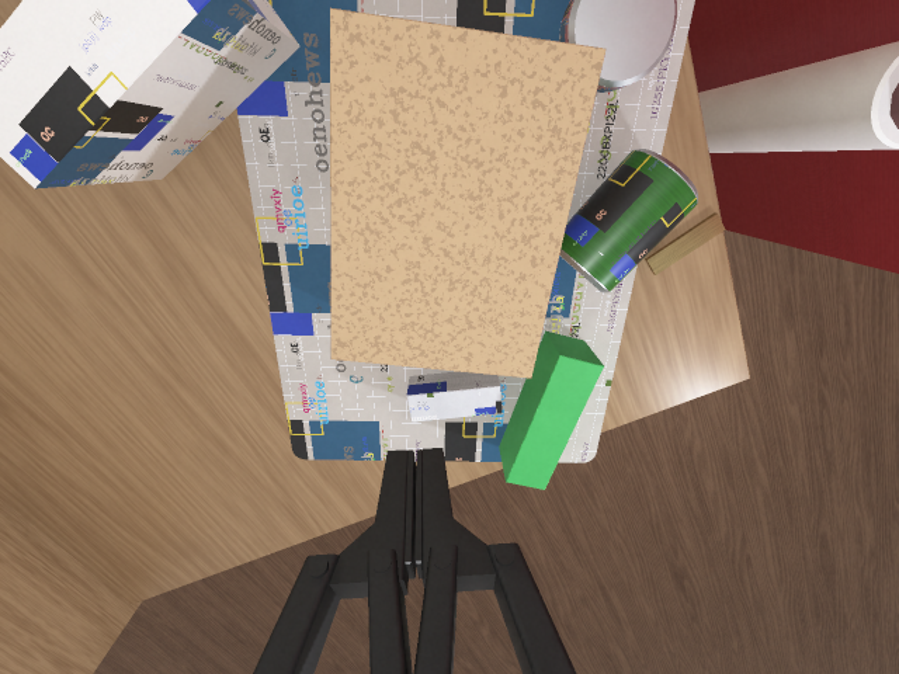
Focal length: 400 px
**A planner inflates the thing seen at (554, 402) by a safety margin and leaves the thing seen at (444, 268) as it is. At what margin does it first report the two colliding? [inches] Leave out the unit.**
1.4

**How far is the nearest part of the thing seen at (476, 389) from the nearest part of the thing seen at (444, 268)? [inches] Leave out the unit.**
1.8

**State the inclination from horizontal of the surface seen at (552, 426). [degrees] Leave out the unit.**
0

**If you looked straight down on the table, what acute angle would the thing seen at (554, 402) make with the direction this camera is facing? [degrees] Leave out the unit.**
17

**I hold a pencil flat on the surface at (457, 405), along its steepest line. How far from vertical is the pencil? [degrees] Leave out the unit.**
90

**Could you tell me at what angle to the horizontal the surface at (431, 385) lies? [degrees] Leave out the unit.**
90

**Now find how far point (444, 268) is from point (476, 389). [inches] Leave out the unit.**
6.5

